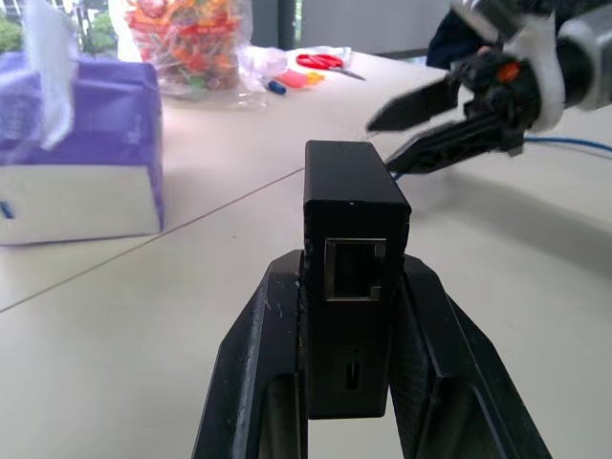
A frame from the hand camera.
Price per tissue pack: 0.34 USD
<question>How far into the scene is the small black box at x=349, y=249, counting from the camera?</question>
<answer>Roughly 7.3 cm</answer>
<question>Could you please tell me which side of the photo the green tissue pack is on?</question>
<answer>The left, but it's purple and white.</answer>
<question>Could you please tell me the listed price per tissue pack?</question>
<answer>0.34 USD</answer>
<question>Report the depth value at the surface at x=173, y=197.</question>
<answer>Roughly 28.8 cm</answer>
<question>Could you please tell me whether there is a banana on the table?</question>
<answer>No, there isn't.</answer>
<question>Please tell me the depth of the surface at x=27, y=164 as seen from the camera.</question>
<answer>Roughly 19.9 cm</answer>
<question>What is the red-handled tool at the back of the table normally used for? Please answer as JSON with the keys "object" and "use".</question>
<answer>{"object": "scissors", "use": "cutting things such as paper or packaging"}</answer>
